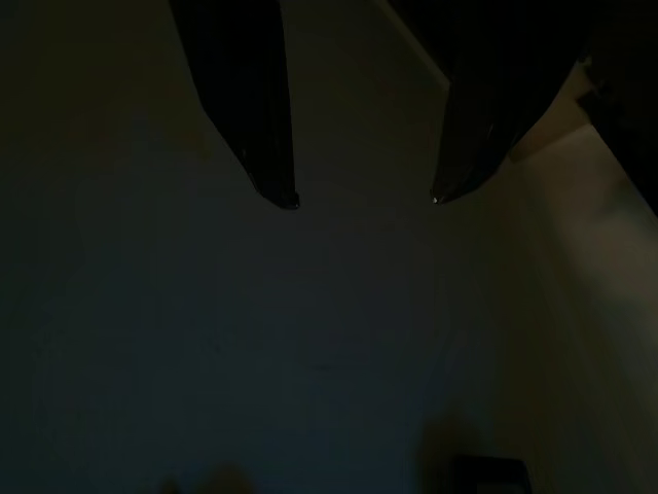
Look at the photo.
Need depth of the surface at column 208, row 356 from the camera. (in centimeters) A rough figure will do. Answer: 17 cm.
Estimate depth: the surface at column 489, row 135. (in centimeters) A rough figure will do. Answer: Estimated at 8 cm.
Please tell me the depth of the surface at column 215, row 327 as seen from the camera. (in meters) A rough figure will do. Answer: I'd say 0.18 m.
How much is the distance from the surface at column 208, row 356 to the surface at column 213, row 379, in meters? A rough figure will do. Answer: Roughly 0.01 m.
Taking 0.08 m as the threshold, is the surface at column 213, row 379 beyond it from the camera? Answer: Yes.
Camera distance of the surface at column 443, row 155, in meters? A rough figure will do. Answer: About 0.10 m from the camera.
